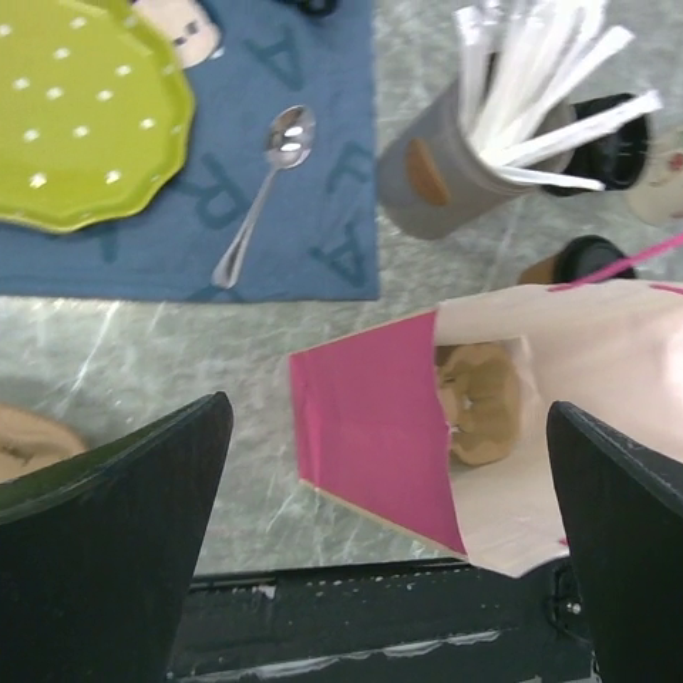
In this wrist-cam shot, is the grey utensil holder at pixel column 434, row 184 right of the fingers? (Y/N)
Y
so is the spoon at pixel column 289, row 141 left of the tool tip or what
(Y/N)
Y
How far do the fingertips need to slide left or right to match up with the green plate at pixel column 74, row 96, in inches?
10 inches left
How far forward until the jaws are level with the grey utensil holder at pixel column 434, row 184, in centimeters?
30 centimeters
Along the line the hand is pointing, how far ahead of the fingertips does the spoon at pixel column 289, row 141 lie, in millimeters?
358 millimeters
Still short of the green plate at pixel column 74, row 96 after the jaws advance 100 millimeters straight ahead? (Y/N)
Y
